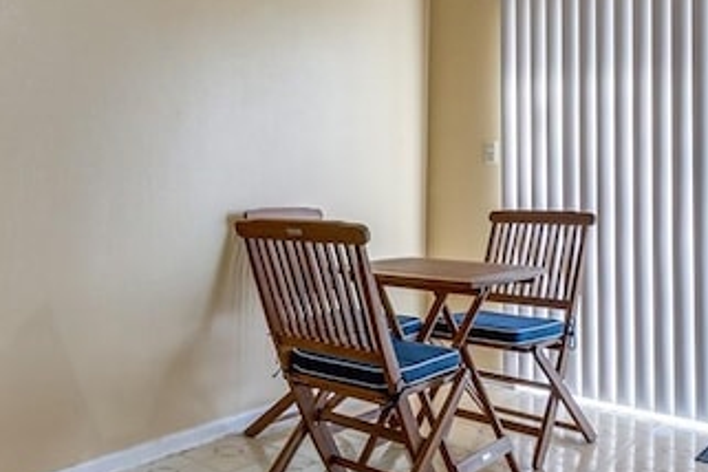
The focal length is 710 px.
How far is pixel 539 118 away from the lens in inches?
144

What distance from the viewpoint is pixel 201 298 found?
287 cm

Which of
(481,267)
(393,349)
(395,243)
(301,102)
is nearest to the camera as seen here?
(393,349)

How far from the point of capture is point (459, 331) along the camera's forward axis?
250cm

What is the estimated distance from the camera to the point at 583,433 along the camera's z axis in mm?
3006

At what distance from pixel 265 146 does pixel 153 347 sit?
99cm

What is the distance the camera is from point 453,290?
2.35 metres

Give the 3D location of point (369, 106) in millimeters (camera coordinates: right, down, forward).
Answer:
(75, -685, 3696)

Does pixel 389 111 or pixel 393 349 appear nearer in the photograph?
pixel 393 349

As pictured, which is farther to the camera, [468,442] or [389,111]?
[389,111]

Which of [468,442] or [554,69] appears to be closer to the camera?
[468,442]

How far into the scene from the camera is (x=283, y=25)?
124 inches

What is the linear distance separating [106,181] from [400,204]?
6.14 ft

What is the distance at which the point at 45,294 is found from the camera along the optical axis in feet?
7.64

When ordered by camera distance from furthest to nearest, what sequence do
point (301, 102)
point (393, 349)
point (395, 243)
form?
point (395, 243)
point (301, 102)
point (393, 349)

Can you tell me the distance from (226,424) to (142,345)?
0.59m

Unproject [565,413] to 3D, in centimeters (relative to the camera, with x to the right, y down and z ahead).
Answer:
(95, 80, 338)

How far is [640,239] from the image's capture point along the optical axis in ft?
11.0

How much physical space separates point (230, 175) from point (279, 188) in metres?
0.30

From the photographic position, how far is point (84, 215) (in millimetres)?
2423

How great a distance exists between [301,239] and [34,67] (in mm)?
1115

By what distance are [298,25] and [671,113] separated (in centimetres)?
172

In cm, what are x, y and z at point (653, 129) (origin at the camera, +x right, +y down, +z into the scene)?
(135, -49, 329)
